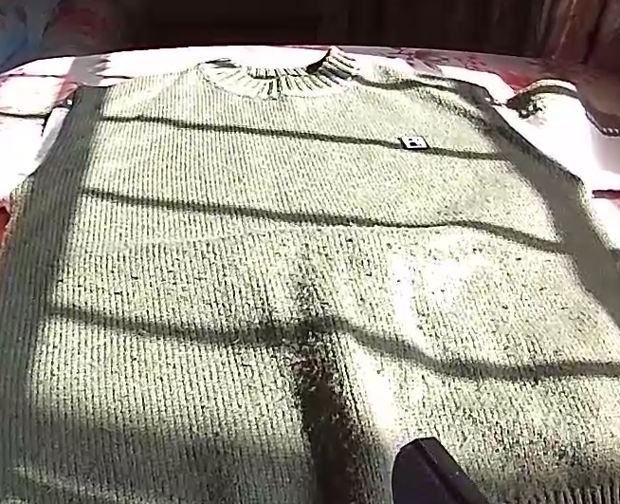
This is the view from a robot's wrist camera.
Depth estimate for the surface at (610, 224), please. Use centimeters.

Roughly 43.2 centimeters from the viewpoint.

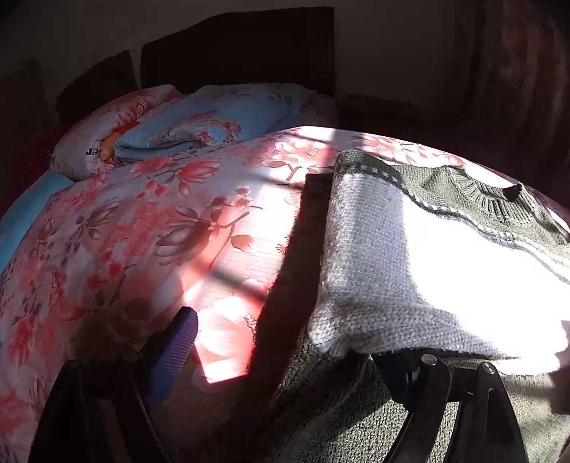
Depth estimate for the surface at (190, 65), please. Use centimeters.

Roughly 128.0 centimeters from the viewpoint.

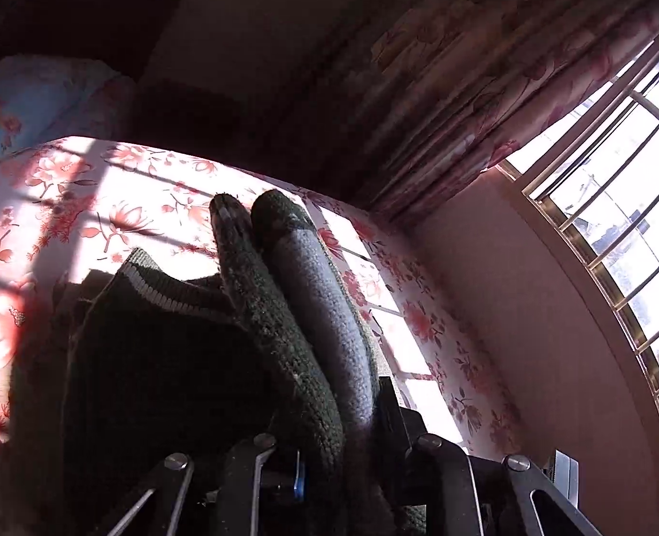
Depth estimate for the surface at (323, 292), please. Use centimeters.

Roughly 10.3 centimeters from the viewpoint.

